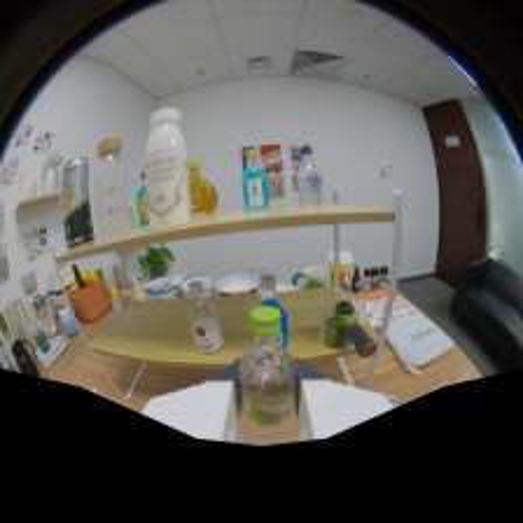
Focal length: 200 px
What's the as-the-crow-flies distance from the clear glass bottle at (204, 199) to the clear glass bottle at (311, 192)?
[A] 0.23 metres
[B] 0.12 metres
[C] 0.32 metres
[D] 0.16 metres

[D] 0.16 metres

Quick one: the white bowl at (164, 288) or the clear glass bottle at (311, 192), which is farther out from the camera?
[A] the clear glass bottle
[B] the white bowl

[B] the white bowl

